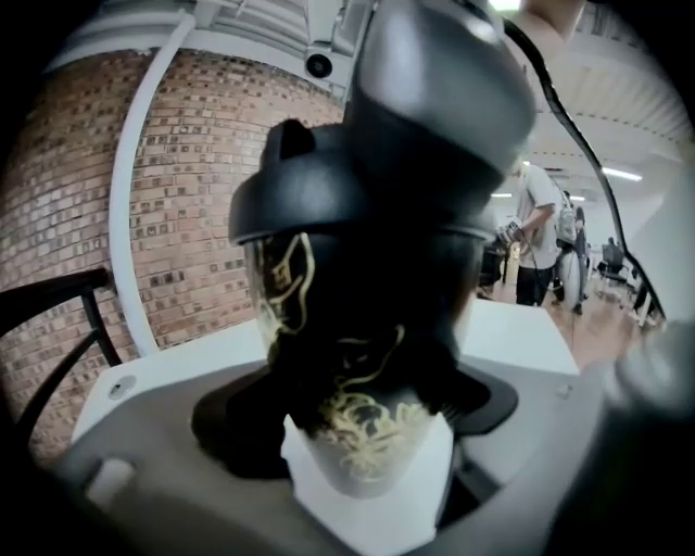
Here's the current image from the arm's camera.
Let me know the depth of the surface at (491, 325). [centimetres] Answer: 28.5 cm.
If I'm looking through this camera, how far away is the surface at (247, 315) (centimetres)? Answer: 86.7 cm.
Distance of the surface at (228, 205) from the lens (centimetres)? Answer: 72.7 cm.
Looking at this photo, what's the depth of the surface at (249, 316) (centimetres)? Answer: 87.7 cm.
Find the depth of the surface at (225, 189). [centimetres] Answer: 69.5 cm.
How far away does the surface at (209, 261) sit from the point where this was shot (centimetres)? Answer: 69.1 cm.
Tell me the distance from the viewpoint to the surface at (224, 186). [centimetres] Answer: 68.8 cm.
